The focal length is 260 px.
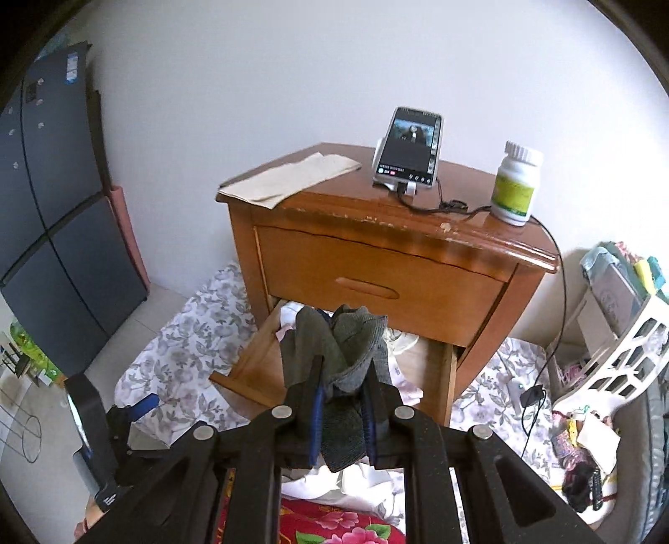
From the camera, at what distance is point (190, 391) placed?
0.59 meters

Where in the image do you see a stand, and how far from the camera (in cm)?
(378, 155), 30.4 cm

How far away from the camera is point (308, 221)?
345 mm

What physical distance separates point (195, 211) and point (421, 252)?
1018 mm

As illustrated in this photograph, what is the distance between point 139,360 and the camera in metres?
0.63

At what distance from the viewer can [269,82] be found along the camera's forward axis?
1.737 ft

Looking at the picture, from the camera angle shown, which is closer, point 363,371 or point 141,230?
point 363,371

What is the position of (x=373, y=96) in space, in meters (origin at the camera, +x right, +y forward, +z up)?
(0.084, 0.494, 0.492)

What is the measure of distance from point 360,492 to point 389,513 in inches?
3.74

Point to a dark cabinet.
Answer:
(57, 237)

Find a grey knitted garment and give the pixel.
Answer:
(335, 347)

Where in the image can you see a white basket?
(619, 360)

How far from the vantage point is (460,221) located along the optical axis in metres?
0.26

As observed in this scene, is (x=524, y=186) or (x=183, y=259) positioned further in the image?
(x=183, y=259)

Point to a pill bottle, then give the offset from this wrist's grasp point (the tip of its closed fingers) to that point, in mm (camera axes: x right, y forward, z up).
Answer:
[517,184], offset (211, 102, 168)

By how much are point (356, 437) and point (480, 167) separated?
66.0 cm

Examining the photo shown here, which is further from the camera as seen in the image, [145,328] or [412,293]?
[145,328]

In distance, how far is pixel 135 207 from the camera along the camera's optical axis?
1096mm

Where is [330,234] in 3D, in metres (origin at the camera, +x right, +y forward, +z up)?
(-0.011, 0.349, 0.084)

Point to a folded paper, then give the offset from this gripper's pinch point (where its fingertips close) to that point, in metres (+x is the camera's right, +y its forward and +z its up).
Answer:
[289,178], offset (-0.073, 0.208, 0.203)

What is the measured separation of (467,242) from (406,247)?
0.283 feet

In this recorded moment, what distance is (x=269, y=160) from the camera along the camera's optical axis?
70.6cm

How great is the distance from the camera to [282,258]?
414mm
